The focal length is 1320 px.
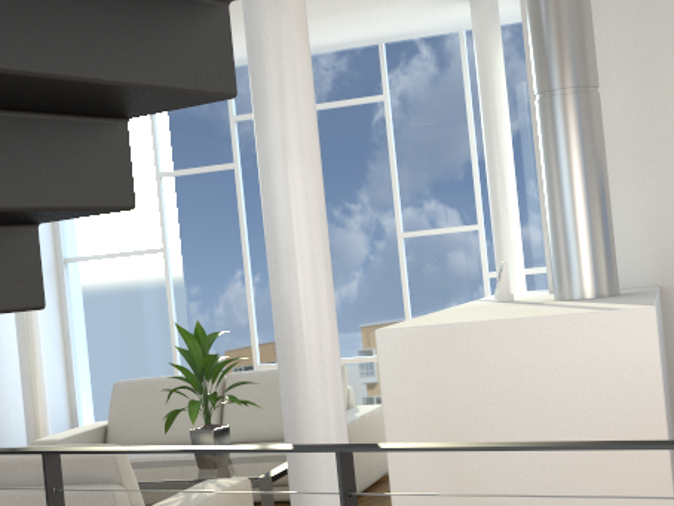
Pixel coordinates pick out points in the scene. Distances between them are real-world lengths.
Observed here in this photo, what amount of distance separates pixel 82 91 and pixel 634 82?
3.70m

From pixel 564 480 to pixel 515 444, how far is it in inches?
59.8

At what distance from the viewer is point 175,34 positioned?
213 centimetres

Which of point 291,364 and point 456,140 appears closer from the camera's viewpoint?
point 291,364

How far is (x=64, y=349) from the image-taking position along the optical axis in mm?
8709

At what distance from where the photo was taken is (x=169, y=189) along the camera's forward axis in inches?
338

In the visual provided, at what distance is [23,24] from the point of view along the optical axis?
1.82 metres

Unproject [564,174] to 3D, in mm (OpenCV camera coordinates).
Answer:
(774, -268, 4591)

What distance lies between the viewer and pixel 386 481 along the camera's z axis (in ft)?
20.8

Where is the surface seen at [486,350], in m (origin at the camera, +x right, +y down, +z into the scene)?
(0.40, 0.27, 3.63)

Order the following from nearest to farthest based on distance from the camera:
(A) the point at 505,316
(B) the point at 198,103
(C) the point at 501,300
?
(B) the point at 198,103, (A) the point at 505,316, (C) the point at 501,300

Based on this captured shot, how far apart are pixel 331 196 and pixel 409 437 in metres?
4.72

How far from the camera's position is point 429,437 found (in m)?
3.67

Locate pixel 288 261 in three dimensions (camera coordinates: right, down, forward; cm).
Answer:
(-11, 2, 302)

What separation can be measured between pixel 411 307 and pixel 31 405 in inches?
94.3

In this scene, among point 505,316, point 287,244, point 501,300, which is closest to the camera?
point 287,244

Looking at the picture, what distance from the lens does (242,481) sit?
14.6 ft

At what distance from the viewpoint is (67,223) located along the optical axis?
875 cm

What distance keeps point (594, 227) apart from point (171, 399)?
2834 mm

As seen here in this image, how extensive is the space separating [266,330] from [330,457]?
5.42m

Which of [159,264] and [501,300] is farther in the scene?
[159,264]

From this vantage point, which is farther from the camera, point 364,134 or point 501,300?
point 364,134

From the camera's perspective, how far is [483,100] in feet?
23.1
